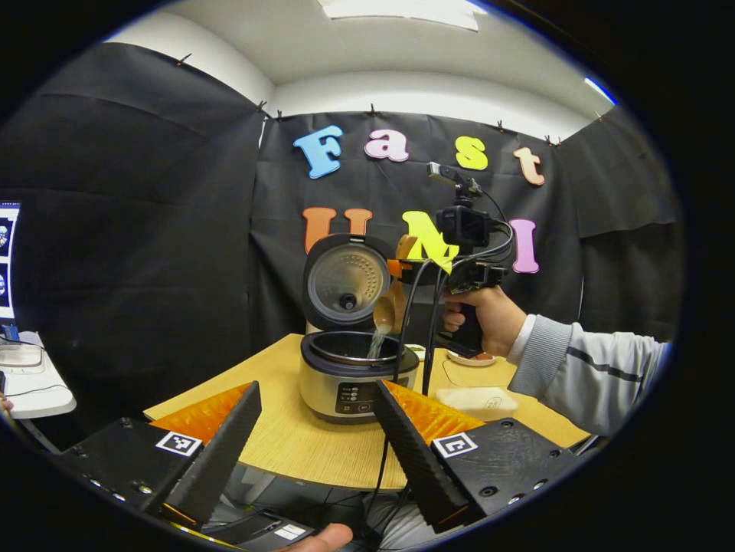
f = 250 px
[request] What's the range from the camera to pixel (320, 409)? Measure in millimeters. Digits only.
[reply] 358
[request] Say how much deeper pixel (153, 397) sits than pixel (191, 418). Measure in millimeters. Digits only.
[reply] 477
[request] Please tell me the depth of pixel (268, 196) as seen from the camera. Measure in millimeters. Digits only.
[reply] 1055
[request] Is pixel (182, 198) nearer the camera than pixel (430, 127), or is it the reverse?
[reply] pixel (182, 198)
[request] Where along the depth axis is pixel (132, 196), counting from the camera? Measure in millimeters. Digits only.
[reply] 493
